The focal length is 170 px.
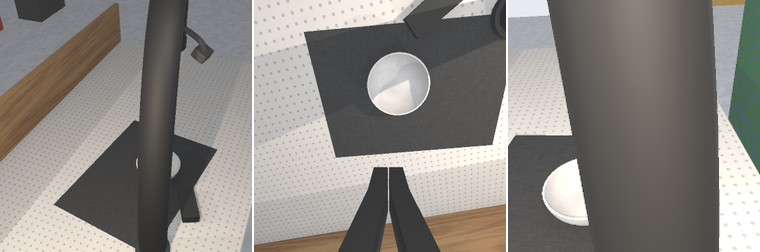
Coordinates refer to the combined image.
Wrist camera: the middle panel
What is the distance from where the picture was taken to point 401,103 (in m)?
0.424

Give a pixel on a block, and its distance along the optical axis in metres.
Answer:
[428, 15], 0.332 metres

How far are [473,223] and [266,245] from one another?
2.566 feet

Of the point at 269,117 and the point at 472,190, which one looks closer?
the point at 269,117

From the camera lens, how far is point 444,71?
0.404m

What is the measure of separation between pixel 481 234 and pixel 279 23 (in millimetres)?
787

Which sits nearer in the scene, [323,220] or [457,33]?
[457,33]

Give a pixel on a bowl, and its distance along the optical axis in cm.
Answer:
[398,83], 41.4 cm

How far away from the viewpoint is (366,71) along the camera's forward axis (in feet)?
1.332

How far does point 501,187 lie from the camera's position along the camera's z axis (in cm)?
56.7

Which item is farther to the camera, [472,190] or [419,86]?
[472,190]

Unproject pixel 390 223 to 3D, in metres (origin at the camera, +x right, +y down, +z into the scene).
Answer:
(0.041, 0.364, 0.646)

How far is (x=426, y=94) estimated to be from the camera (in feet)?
1.262

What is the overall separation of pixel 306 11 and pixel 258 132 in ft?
1.083

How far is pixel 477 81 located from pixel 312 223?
0.719m

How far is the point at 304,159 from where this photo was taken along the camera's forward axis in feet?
1.701

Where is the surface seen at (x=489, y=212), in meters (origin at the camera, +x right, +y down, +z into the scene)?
(0.383, 0.302, 0.591)

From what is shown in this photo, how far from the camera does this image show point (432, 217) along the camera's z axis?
62.7 cm

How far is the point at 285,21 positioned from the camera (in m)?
0.364
